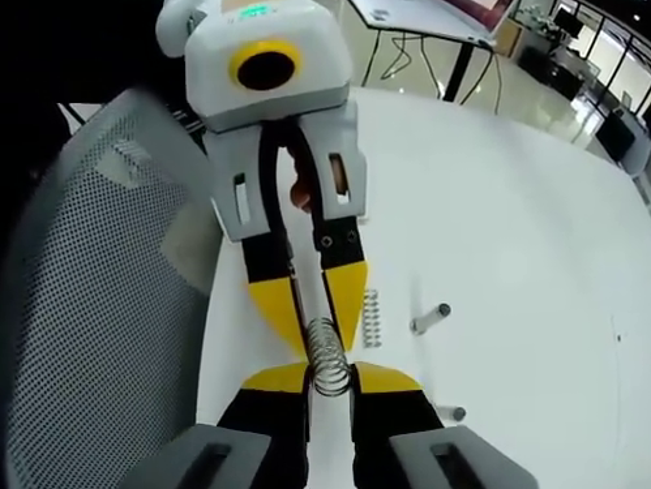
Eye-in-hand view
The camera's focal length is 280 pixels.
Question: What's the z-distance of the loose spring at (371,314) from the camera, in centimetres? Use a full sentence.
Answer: The loose spring at (371,314) sits 24.7 centimetres from the camera.

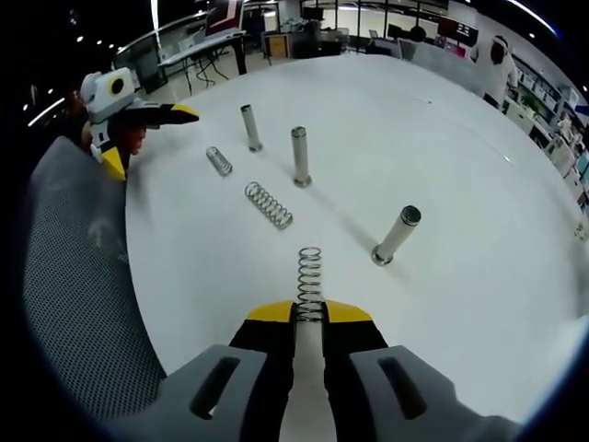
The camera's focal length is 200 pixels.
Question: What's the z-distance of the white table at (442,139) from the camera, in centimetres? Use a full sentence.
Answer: The white table at (442,139) sits 22.8 centimetres from the camera.

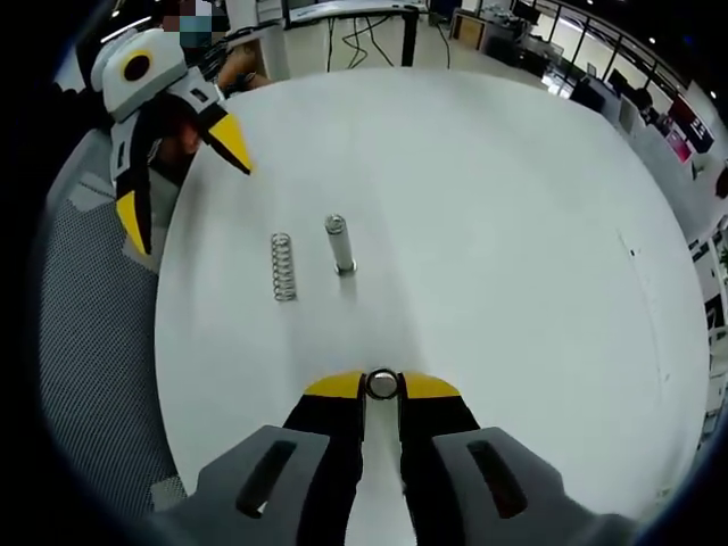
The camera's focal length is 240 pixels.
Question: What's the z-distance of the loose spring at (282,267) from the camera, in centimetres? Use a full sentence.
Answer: The loose spring at (282,267) sits 17.8 centimetres from the camera.

